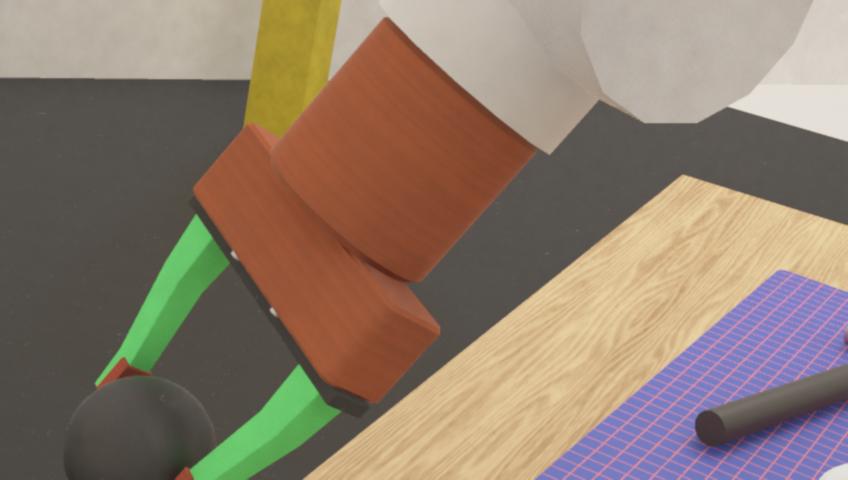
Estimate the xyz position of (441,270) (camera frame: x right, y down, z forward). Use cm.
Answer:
(4.1, 7.2, 364.7)

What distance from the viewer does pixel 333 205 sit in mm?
523

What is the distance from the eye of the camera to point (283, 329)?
0.55 m

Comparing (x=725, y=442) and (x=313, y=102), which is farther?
(x=725, y=442)

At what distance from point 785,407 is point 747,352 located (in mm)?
132

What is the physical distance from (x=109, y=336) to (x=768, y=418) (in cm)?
212.6

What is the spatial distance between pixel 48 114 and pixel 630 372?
3280mm

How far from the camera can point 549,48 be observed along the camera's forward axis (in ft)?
1.64

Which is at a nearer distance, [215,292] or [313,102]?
[313,102]

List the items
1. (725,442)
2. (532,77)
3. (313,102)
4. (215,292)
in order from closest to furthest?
(532,77), (313,102), (725,442), (215,292)

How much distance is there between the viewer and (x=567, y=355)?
1.13m

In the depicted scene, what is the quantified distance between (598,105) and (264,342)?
2497 millimetres

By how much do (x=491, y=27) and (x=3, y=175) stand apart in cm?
334.6

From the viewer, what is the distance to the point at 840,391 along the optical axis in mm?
1119

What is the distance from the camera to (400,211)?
1.717 ft

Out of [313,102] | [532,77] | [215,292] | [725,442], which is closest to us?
[532,77]

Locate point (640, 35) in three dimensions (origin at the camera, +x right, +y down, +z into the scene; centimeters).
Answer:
(6.8, -6.5, 48.8)

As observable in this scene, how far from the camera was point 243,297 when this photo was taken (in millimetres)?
3293

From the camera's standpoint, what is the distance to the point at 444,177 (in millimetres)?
522

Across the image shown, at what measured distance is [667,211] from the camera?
149.2cm

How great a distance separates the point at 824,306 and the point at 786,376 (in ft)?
0.58

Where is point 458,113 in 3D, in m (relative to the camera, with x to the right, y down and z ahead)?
(0.011, -0.042, 0.515)
